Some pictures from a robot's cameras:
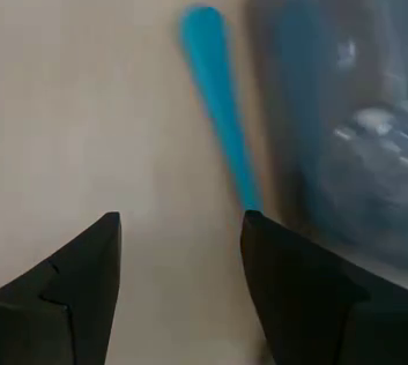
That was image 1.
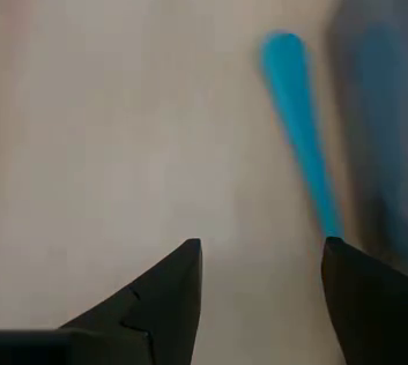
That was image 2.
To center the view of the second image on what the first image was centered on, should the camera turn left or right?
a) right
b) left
a
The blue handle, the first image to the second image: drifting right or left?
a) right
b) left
a
